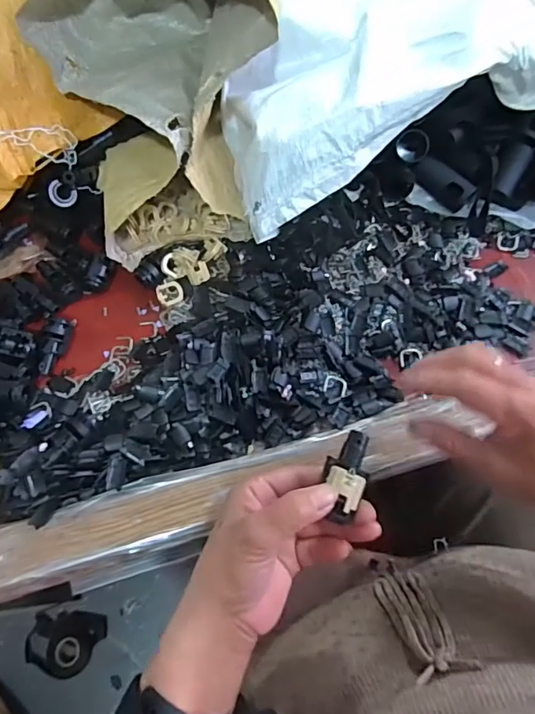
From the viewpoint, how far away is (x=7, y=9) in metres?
0.394

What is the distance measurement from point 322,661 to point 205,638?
11.4 centimetres

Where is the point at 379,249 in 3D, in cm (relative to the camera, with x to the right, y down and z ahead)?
(11.1, -11.1, 49.7)

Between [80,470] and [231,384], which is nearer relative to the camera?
[80,470]

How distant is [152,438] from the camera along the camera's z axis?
0.414m

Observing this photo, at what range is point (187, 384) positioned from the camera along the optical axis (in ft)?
1.404

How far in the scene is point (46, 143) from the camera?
0.423m

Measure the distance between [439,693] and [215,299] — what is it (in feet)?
1.073

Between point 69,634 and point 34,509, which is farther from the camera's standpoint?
point 69,634

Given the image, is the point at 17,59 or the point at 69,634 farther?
the point at 69,634

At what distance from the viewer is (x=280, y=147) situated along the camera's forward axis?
16.81 inches

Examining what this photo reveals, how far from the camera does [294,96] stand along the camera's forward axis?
17.40 inches

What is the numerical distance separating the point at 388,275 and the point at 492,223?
0.131m

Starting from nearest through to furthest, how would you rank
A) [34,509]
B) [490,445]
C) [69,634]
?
[490,445] → [34,509] → [69,634]

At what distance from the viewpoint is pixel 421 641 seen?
1.115 ft

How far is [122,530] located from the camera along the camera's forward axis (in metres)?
0.383

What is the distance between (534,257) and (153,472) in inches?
16.78

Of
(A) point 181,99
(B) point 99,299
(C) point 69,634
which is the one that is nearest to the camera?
(A) point 181,99

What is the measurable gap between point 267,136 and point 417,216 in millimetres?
183

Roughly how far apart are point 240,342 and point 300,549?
0.185m

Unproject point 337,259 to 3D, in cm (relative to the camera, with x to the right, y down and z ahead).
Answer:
(6.8, -9.9, 48.9)

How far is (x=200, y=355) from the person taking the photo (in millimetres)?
439

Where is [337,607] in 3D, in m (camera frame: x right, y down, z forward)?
(0.052, 0.191, 0.405)
